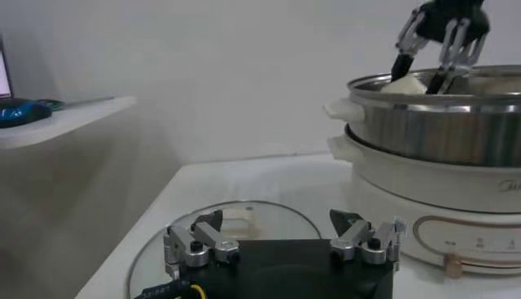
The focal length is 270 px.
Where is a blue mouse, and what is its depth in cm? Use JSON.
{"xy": [22, 111], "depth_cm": 39.5}
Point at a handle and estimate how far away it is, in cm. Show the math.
Position in the image: (343, 109)
Opposite edges: (325, 110), (363, 110)
Apparent span = 363 - 325 = 38 px
Physical span ≈ 5.2 cm
Depth = focal length * physical span / apparent span = 270 * 5.2 / 38 = 36.9 cm
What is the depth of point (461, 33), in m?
0.292
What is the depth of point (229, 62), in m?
0.669
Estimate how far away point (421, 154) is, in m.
0.294
